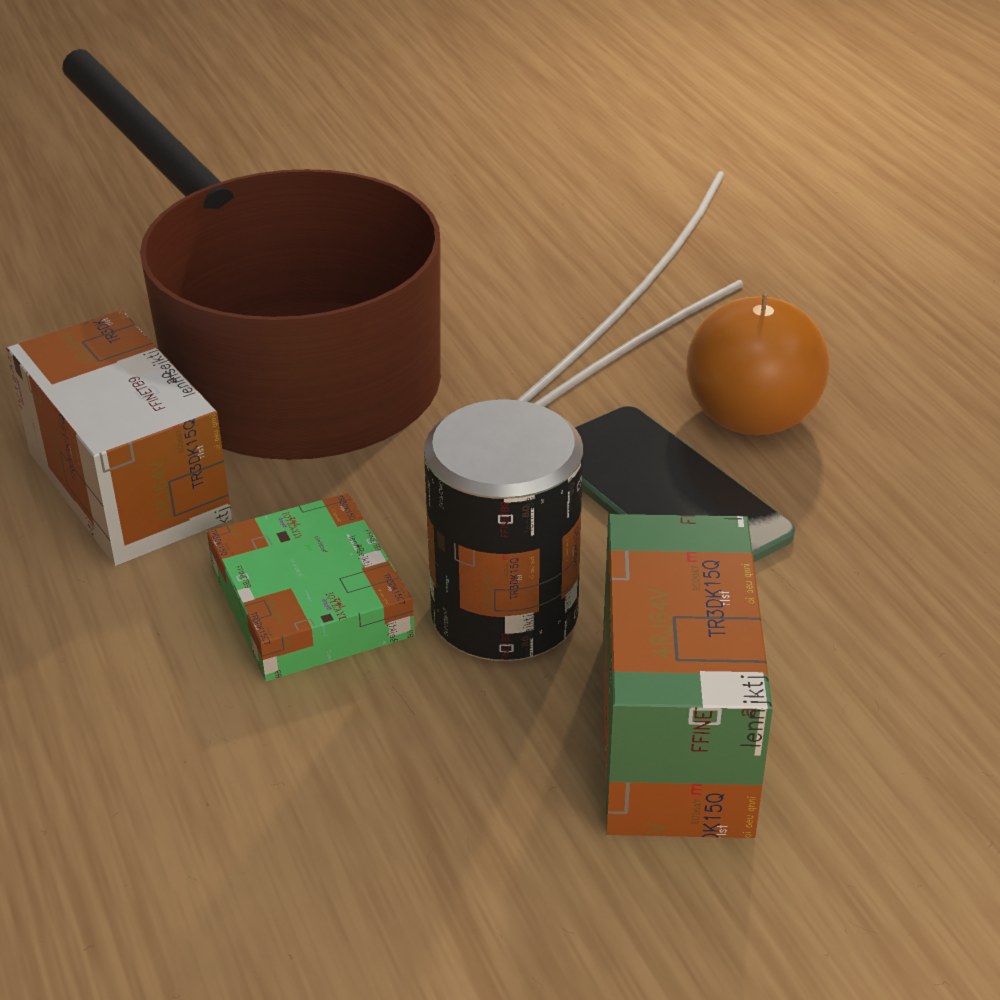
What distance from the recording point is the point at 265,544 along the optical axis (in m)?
0.849

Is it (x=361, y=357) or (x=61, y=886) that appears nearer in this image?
(x=61, y=886)

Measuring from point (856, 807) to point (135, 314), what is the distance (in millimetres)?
569

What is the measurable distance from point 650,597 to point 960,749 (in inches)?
6.61

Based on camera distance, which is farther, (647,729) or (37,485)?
(37,485)

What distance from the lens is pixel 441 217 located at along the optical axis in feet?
3.820

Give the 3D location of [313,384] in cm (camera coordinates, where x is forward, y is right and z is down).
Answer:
(91.6, -10.2, -6.3)

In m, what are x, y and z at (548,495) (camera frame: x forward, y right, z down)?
(0.757, 0.022, -0.002)

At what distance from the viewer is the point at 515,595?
2.582 feet

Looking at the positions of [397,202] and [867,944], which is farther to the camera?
[397,202]

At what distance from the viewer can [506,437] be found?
2.552 ft

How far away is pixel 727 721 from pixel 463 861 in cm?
13.2

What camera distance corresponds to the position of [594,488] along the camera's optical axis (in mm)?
912

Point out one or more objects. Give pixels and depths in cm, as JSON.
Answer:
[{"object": "phone", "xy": [668, 478], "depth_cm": 91.8}]

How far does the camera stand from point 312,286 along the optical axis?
1065 millimetres

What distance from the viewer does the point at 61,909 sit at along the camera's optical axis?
70.4 cm

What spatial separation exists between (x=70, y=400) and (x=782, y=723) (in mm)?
397

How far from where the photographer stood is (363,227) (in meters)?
1.031
